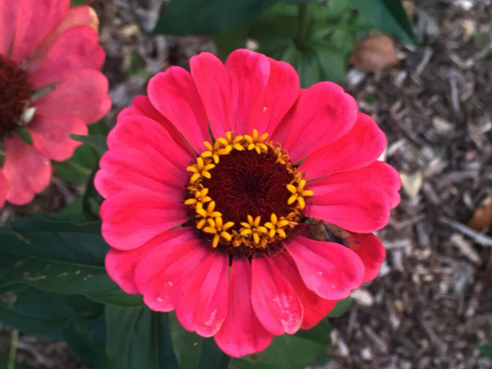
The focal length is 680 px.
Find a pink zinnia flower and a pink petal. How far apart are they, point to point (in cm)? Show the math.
Pink zinnia flower: pixel (242, 197), depth ≈ 16.8 cm
Pink petal: pixel (241, 316), depth ≈ 15.9 cm
Difference across the image ≈ 2.8 cm
Depth difference = 16.8 - 15.9 = 0.9 cm
Straight-line distance = √(difference across the image² + depth difference²) = √(2.8² + 0.9²) = 2.9 cm
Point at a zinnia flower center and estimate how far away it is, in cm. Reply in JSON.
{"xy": [245, 194], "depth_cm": 16.9}
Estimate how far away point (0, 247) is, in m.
0.172
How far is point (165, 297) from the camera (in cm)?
15.4
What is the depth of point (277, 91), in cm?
16.9
